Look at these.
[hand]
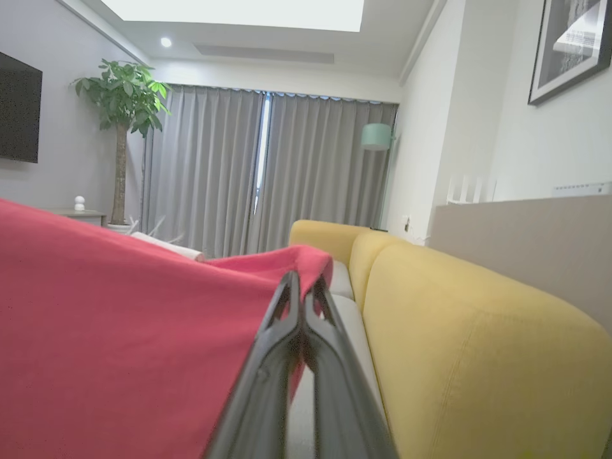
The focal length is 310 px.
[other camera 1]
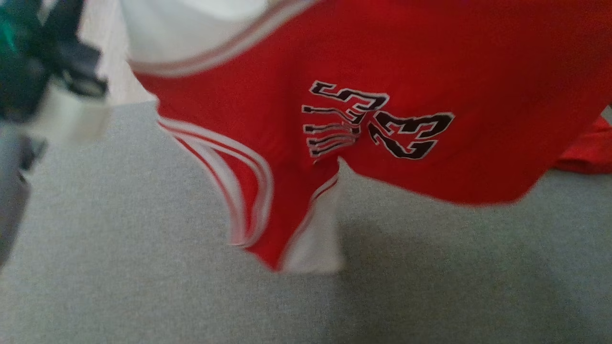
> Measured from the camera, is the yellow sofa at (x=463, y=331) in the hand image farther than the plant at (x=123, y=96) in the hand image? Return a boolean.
false
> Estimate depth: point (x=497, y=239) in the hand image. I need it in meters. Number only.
1.02
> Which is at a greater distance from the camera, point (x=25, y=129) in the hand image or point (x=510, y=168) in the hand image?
point (x=25, y=129) in the hand image
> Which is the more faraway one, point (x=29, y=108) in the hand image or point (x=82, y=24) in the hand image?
point (x=82, y=24) in the hand image
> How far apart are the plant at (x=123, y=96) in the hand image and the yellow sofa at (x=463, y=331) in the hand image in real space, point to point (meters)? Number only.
3.44
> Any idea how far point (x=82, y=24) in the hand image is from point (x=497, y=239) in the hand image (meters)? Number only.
3.72
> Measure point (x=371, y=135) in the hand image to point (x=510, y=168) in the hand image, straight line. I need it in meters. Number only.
1.76
